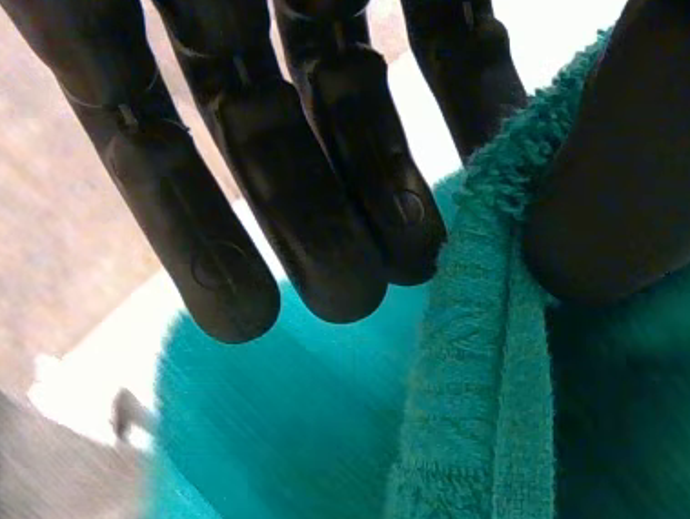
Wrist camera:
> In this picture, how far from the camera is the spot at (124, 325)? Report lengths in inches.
21.5 inches.
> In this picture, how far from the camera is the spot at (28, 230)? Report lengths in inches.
22.5 inches.
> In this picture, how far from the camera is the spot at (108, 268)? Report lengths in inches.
23.5 inches.
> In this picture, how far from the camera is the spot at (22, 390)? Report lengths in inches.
22.5 inches.
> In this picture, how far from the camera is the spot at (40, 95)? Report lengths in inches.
22.5 inches.
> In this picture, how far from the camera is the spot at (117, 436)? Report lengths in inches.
9.8 inches.
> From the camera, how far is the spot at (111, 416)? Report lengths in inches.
9.9 inches.
